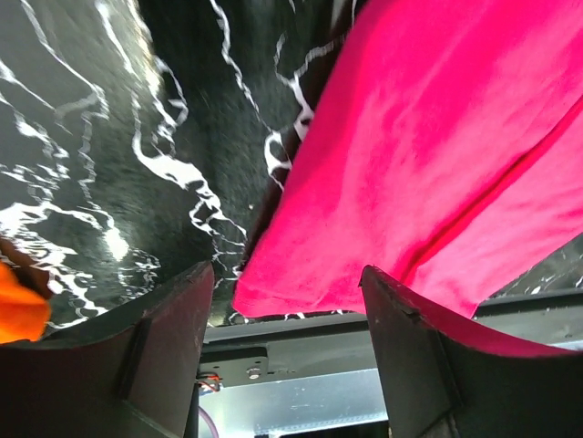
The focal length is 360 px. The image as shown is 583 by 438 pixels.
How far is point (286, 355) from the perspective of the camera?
14.46 inches

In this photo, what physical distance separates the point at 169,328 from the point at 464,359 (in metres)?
0.070

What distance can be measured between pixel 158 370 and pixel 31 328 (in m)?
0.203

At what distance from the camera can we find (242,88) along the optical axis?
13.4cm

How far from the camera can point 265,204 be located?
187 mm

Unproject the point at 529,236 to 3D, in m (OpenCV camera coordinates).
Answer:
(0.161, 0.010, 0.238)

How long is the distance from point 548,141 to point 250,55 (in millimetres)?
147

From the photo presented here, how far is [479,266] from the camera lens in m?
0.262

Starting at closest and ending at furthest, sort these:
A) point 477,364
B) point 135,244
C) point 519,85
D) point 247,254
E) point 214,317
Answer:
point 477,364 → point 519,85 → point 135,244 → point 247,254 → point 214,317

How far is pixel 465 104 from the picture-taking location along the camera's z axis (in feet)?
0.488

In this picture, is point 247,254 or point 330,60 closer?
point 330,60

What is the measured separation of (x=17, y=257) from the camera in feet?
0.628

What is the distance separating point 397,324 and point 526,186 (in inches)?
5.94

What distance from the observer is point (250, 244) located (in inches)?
8.37

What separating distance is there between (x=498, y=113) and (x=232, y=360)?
0.296 meters

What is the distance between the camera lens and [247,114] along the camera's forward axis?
0.470 ft

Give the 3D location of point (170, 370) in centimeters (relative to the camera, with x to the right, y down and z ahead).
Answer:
(-3.3, 4.0, 9.4)

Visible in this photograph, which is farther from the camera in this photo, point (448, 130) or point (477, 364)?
point (448, 130)

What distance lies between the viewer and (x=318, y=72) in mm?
134

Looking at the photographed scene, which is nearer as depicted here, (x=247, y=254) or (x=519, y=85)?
(x=519, y=85)

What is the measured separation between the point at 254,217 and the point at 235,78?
0.081 metres

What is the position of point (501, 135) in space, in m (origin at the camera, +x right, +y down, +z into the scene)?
(0.098, -0.041, 0.165)

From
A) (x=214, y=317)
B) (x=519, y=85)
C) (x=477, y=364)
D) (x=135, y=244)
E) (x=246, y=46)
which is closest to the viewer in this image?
(x=477, y=364)
